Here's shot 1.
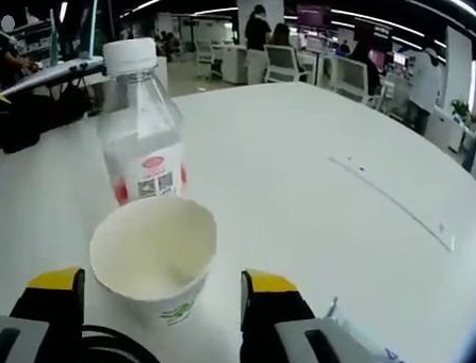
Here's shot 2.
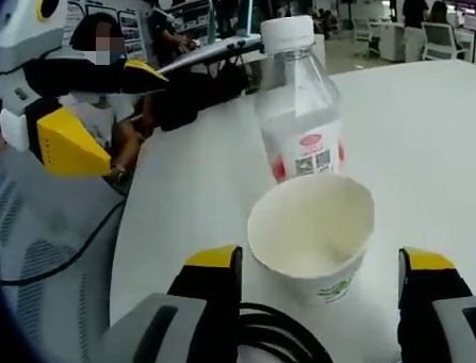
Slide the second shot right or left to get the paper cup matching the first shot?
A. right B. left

B

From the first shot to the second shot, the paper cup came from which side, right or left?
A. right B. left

B

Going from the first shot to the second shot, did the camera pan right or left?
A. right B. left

B

